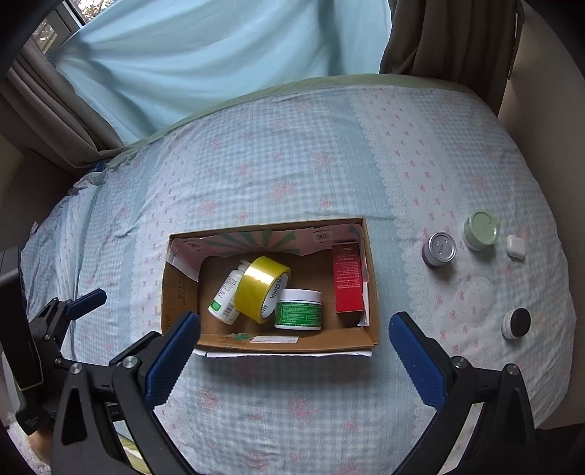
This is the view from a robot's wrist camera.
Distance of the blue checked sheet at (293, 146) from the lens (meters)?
Roughly 0.466m

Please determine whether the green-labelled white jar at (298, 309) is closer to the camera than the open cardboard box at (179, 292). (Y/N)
Y

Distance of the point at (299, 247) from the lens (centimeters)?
Roughly 35.3cm

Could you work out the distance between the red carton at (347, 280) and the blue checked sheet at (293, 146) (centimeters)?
Roughly 32.2cm

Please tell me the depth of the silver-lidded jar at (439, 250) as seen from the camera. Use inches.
Roughly 11.9in

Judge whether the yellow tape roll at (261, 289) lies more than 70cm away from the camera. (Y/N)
N

